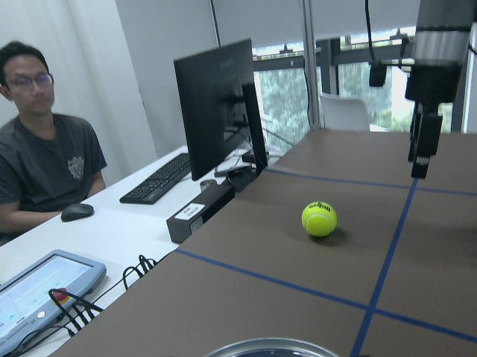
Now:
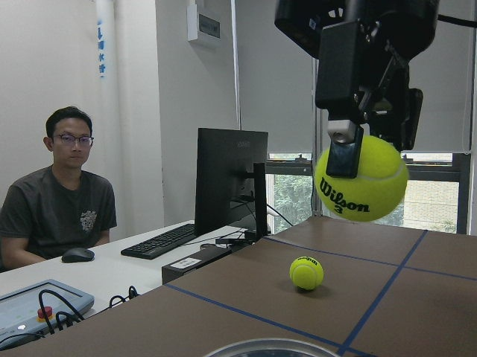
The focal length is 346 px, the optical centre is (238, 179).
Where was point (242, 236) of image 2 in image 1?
[240, 162]
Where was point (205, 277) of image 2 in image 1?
[214, 233]
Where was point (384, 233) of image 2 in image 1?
[389, 143]
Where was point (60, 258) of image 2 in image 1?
[60, 217]
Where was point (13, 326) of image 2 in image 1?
[33, 314]
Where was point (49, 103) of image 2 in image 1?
out of view
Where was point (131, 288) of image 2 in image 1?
[141, 256]
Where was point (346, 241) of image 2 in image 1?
[351, 161]
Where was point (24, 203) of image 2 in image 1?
[2, 164]
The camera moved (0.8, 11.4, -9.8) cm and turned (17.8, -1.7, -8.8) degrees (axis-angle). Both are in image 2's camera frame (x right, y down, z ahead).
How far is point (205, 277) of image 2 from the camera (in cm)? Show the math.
Same point in image 1: (214, 233)
Lens distortion: small
With the camera's turn undone = (214, 233) rotated by (-17.8, 1.7, 8.8) degrees = (205, 348)
Parallax in y = 348 - 277 = 71 px
Pixels from centre = 348 - 179 = 169 px
Depth = (focal length * move down - pixels from centre * move ahead) / parallax = (346 * 11.4 - 169 * (-9.8)) / 71 = (3944.4 - (-1656.2)) / 71 = 5600.6 / 71 = 78.9 cm
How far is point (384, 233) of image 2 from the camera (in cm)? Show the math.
Same point in image 1: (389, 143)
Lens distortion: small
With the camera's turn undone = (389, 143) rotated by (-17.8, 1.7, 8.8) degrees = (401, 277)
Parallax in y = 277 - 233 = 44 px
Pixels from centre = 277 - 179 = 98 px
Depth = (focal length * move down - pixels from centre * move ahead) / parallax = (346 * 11.4 - 98 * (-9.8)) / 44 = (3944.4 - (-960.4)) / 44 = 4904.8 / 44 = 111.5 cm
